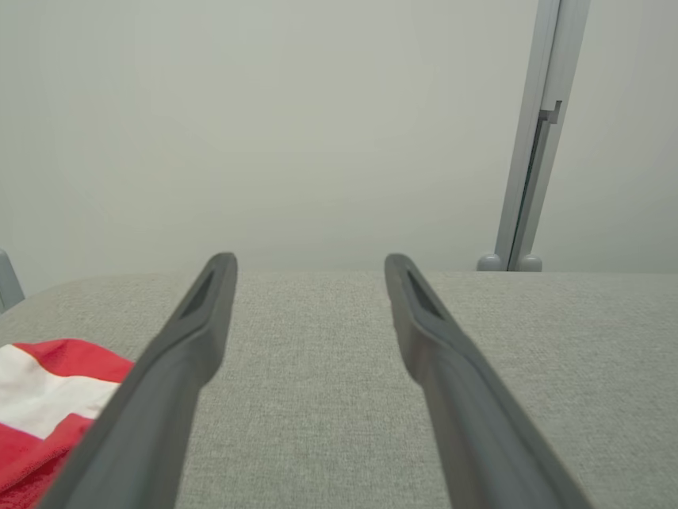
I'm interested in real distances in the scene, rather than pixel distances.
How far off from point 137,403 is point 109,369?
0.667 ft

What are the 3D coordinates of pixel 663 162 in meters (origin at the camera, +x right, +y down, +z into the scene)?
(0.517, -0.146, 0.616)

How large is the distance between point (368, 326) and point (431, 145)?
39.7cm

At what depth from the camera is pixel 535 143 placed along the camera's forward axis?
0.63 meters

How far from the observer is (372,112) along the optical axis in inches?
23.42

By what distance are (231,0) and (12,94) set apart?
40.5 cm

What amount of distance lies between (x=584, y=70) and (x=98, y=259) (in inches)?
35.02

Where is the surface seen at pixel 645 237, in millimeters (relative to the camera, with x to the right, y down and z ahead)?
(528, -30, 676)

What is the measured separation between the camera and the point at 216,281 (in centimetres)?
9.2

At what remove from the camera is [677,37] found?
53.4 centimetres

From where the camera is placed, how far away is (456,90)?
0.58 m

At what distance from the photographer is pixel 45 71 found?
0.58 metres

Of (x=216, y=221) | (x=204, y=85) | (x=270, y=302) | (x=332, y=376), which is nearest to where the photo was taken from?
(x=332, y=376)

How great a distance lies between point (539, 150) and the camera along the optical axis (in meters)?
0.62

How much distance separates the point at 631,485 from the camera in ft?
0.65

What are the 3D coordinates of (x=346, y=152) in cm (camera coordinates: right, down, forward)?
(1.3, -16.4, 62.5)

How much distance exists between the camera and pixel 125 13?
1.762 feet

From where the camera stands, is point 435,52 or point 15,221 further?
point 15,221

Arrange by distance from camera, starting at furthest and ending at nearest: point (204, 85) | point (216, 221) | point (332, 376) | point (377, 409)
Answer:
point (216, 221)
point (204, 85)
point (332, 376)
point (377, 409)

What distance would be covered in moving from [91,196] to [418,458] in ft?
2.31

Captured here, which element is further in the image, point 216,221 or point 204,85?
point 216,221

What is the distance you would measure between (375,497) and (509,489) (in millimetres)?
167

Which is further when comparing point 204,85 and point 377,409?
point 204,85
